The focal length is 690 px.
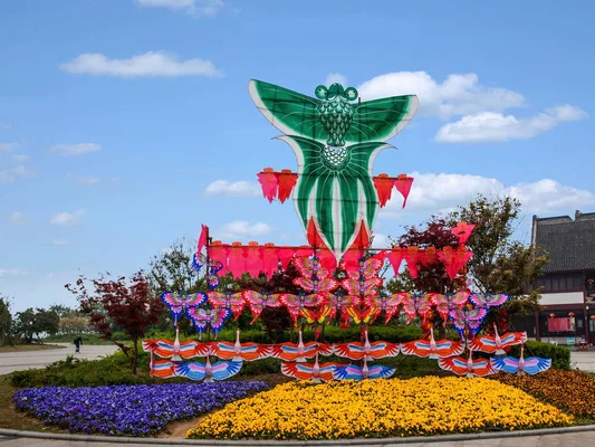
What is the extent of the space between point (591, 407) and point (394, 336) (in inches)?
343

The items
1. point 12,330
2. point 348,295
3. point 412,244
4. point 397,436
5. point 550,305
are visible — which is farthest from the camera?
point 12,330

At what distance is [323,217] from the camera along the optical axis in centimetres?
1835

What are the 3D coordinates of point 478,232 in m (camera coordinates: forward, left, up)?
(24.20, -6.33, -0.33)

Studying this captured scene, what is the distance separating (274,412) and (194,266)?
6.13 meters

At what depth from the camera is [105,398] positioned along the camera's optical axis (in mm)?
14516

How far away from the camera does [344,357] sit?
1842 cm

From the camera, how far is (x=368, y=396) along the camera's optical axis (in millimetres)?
15025

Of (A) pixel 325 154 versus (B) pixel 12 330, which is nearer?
(A) pixel 325 154

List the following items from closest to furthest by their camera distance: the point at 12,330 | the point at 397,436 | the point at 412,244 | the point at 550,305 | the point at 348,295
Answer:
the point at 397,436 → the point at 348,295 → the point at 412,244 → the point at 550,305 → the point at 12,330

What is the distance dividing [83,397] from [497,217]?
15.3 m

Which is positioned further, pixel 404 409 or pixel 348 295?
pixel 348 295

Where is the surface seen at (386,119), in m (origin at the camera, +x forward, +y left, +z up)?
(18.98, -2.45, 2.86)

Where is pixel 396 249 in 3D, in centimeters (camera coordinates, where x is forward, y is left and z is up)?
(1896, -272, -72)

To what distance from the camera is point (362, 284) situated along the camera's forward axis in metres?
18.0

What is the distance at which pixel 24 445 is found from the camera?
12160 mm

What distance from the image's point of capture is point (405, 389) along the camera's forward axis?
15.6 meters

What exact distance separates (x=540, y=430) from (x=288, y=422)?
4.86m

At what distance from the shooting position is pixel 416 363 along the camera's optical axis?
752 inches

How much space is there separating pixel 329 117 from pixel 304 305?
5.04 meters

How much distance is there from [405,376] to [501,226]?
28.1 feet

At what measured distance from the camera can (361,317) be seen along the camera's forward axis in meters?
17.8

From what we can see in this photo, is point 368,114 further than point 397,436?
Yes
